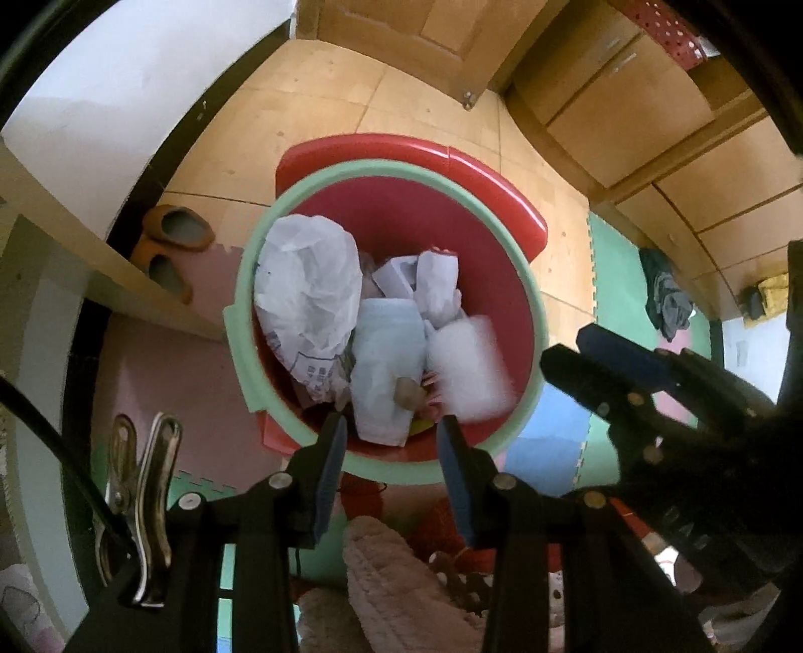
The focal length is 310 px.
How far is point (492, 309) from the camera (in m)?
0.299
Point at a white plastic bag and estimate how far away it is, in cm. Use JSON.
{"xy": [307, 280], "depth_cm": 19.8}
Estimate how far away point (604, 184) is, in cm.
86.8
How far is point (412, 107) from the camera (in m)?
0.848
